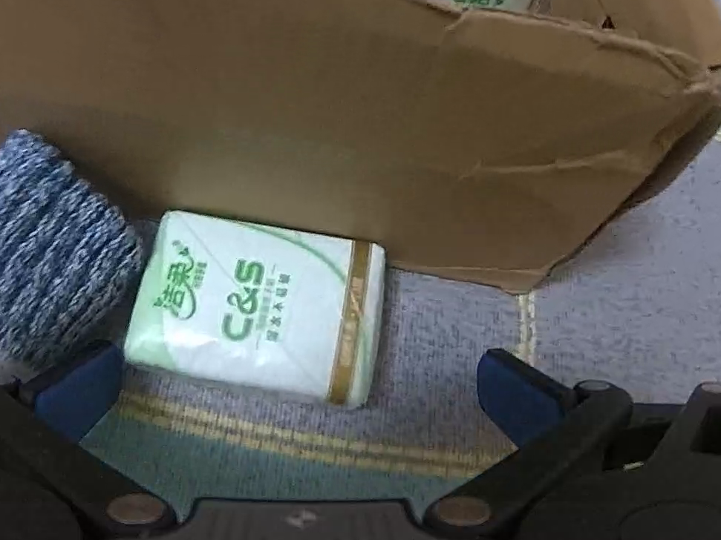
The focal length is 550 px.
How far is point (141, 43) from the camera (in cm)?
9.3
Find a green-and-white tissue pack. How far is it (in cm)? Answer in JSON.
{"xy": [261, 307], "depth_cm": 14.0}
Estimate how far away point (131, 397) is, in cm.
14.6
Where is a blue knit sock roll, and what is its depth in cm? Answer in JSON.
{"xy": [1, 262], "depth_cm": 11.6}
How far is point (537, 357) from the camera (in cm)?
15.6
